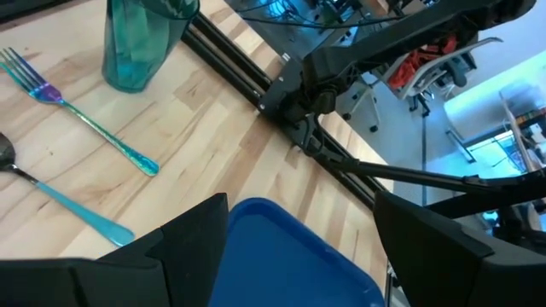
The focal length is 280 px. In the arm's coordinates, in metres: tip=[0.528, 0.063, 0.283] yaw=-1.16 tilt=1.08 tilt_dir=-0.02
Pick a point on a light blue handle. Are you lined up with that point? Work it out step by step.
Light blue handle: at (111, 229)
Spot straight below the gripper: (128, 287)
Error right in the picture: about -0.034 m
Error up in the picture: about 0.056 m
Picture right, in the arm's axes = (cos(yaw), sin(yaw)) = (cos(-1.16), sin(-1.16)) = (0.399, -0.917)
Picture up, in the arm's axes = (-sin(yaw), cos(yaw)) = (0.917, 0.399)
Move = error right * picture right + error up * picture up = -0.034 * (0.399, -0.917) + 0.056 * (0.917, 0.399) = (0.038, 0.054) m
New position = tip + move = (0.528, 0.063) + (0.038, 0.054) = (0.566, 0.117) m
Length of the move = sqrt(0.038^2 + 0.054^2) = 0.066 m
Lined up (within 0.02 m)? 0.066 >= 0.02, so no
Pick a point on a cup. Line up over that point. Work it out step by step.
Cup: at (147, 22)
Spot straight below the gripper: (128, 287)
Error right in the picture: about -0.079 m (measured in the arm's xy plane; from this camera angle, the point appears right of the landing spot)
Error up in the picture: about 0.230 m
Picture right, in the arm's axes = (cos(yaw), sin(yaw)) = (cos(-1.16), sin(-1.16)) = (0.399, -0.917)
Picture up, in the arm's axes = (-sin(yaw), cos(yaw)) = (0.917, 0.399)
Move = error right * picture right + error up * picture up = -0.079 * (0.399, -0.917) + 0.230 * (0.917, 0.399) = (0.179, 0.164) m
New position = tip + move = (0.528, 0.063) + (0.179, 0.164) = (0.707, 0.227) m
Length of the move = sqrt(0.179^2 + 0.164^2) = 0.243 m
Already lined up (within 0.02 m)? 0.243 >= 0.02, so no
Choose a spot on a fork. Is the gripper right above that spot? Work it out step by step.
Fork: at (27, 78)
Spot straight below the gripper: (128, 287)
Error right in the picture: about -0.170 m
Error up in the picture: about 0.208 m
Picture right, in the arm's axes = (cos(yaw), sin(yaw)) = (cos(-1.16), sin(-1.16)) = (0.399, -0.917)
Picture up, in the arm's axes = (-sin(yaw), cos(yaw)) = (0.917, 0.399)
Move = error right * picture right + error up * picture up = -0.170 * (0.399, -0.917) + 0.208 * (0.917, 0.399) = (0.123, 0.239) m
New position = tip + move = (0.528, 0.063) + (0.123, 0.239) = (0.651, 0.302) m
Length of the move = sqrt(0.123^2 + 0.239^2) = 0.269 m
Lined up (within 0.02 m)? 0.269 >= 0.02, so no
